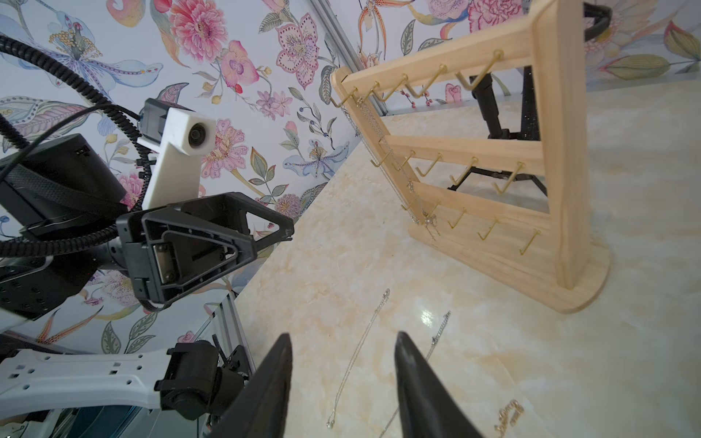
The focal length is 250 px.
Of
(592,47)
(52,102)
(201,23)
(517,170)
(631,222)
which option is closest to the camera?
(517,170)

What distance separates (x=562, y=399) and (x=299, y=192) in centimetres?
69.1

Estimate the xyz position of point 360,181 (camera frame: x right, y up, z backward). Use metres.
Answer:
(0.048, 0.072, -0.662)

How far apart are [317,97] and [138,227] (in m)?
0.670

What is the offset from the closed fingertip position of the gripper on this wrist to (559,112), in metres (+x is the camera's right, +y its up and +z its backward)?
(0.126, 0.103, -0.047)

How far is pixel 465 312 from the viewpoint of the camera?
0.322 meters

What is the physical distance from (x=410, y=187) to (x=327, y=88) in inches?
20.48

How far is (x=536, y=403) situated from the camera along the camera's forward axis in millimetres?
238

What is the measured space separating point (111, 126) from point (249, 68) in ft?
1.084

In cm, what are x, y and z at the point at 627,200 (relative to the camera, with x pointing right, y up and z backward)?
(33.6, 1.0, -28.7)

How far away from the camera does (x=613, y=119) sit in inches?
13.89

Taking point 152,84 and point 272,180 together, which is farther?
point 272,180

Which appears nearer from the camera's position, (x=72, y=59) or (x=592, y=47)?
(x=592, y=47)

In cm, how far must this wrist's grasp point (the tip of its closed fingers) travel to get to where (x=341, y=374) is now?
33.3

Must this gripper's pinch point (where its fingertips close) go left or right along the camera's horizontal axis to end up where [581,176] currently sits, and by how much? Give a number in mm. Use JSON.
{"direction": "right", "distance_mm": 178}

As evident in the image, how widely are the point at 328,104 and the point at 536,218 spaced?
665mm

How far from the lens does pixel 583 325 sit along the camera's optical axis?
0.250 metres

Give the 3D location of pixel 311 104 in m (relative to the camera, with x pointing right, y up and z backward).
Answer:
(-0.095, 0.300, -0.748)

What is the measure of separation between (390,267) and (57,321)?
743 mm

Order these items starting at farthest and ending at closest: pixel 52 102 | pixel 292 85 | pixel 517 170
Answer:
pixel 292 85 > pixel 52 102 > pixel 517 170

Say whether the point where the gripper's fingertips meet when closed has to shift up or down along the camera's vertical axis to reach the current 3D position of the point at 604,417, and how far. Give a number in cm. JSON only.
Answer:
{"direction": "down", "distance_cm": 11.5}

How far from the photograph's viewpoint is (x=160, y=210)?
0.562 feet

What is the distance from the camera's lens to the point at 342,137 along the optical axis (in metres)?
0.828

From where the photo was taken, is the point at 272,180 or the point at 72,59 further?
the point at 272,180

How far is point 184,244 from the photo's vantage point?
0.582 ft

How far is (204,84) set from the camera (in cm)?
59.6

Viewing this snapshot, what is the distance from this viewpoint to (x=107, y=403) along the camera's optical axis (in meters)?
0.335
